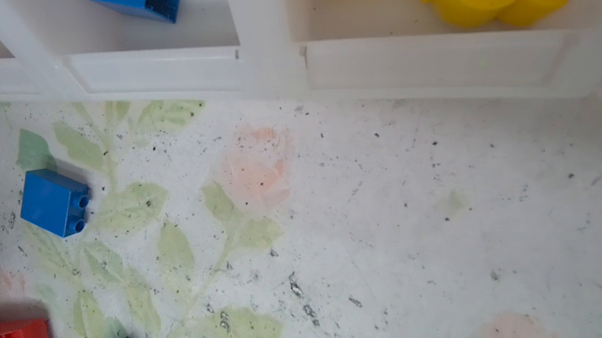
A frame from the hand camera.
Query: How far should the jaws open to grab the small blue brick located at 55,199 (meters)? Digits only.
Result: 0.044
